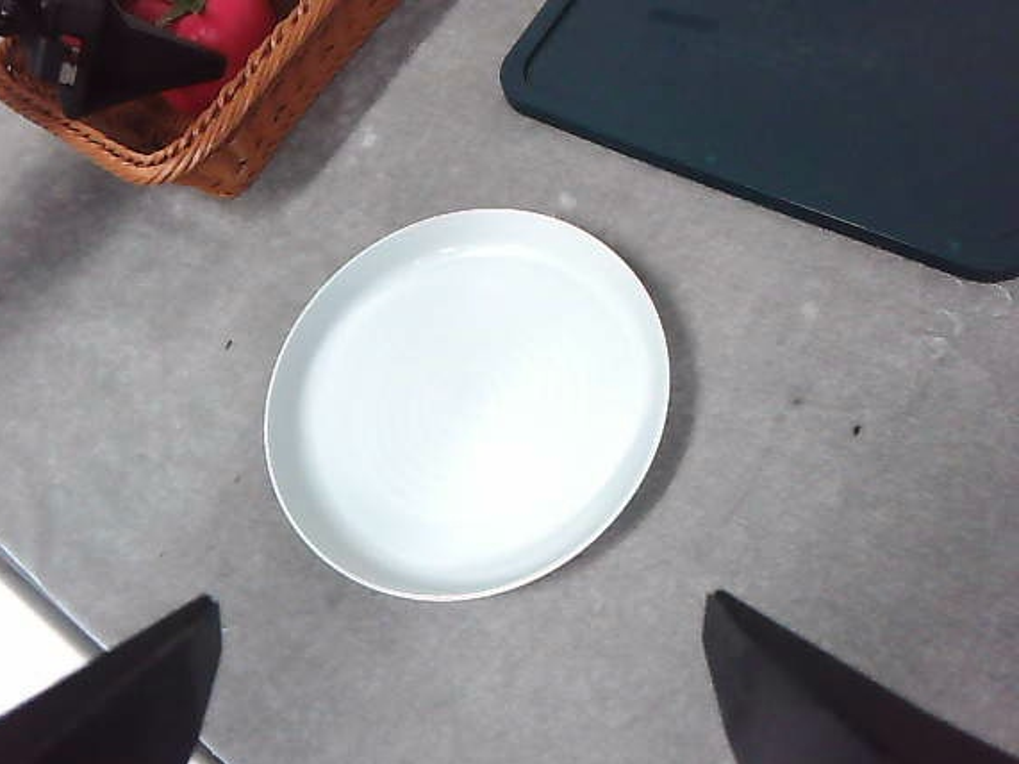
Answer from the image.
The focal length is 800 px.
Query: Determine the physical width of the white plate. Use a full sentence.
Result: The span of the white plate from edge to edge is 7.2 inches.
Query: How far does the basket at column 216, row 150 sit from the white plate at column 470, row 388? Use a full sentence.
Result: In the real scene, the white plate at column 470, row 388 and the basket at column 216, row 150 are separated by 7.3 inches, point to point.
